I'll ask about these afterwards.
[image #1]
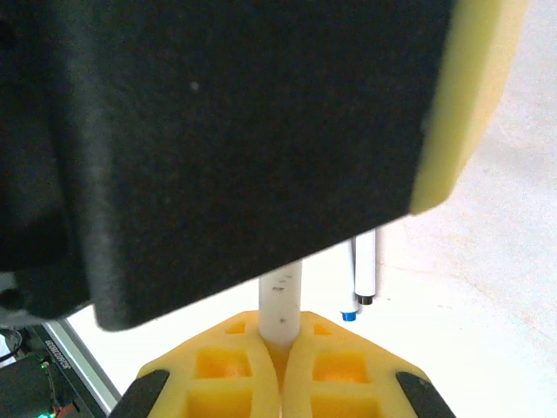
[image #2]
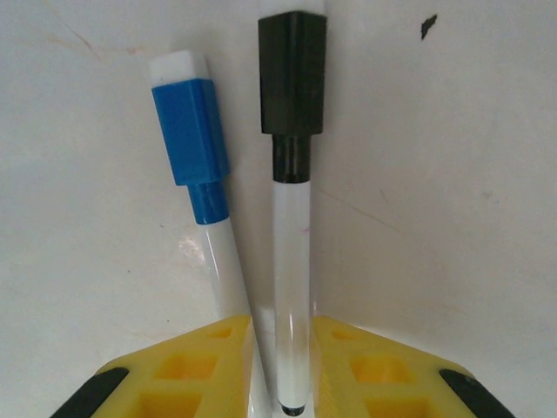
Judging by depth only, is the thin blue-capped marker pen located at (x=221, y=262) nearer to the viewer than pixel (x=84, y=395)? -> no
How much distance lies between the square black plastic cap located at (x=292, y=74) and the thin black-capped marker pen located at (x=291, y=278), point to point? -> roughly 4.8 cm
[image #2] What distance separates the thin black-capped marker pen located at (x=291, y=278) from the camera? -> roughly 8.7 cm
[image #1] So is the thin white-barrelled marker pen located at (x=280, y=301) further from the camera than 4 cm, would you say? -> yes
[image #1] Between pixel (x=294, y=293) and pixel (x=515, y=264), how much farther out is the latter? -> roughly 7.1 cm
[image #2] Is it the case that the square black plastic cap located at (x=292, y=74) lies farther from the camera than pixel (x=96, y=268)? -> no
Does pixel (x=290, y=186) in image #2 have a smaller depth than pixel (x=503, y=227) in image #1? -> yes
